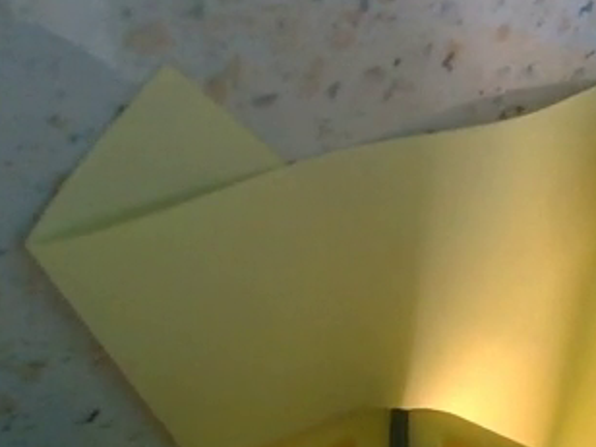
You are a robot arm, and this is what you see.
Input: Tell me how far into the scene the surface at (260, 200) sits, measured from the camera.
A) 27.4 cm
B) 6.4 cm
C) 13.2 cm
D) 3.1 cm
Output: B
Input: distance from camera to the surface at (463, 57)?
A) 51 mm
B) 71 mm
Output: B
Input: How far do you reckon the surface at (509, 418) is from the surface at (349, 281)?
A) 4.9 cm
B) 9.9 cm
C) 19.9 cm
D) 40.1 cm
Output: A
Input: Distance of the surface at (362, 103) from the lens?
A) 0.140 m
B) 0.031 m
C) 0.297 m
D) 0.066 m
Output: D
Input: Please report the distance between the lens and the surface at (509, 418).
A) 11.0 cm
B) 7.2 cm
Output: A
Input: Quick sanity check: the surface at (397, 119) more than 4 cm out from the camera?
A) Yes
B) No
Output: A
